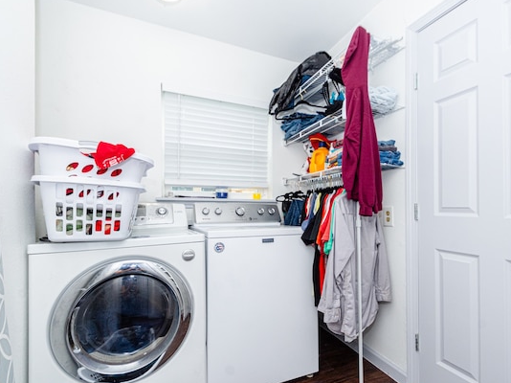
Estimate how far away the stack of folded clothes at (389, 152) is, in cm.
165.8
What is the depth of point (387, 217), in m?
1.805
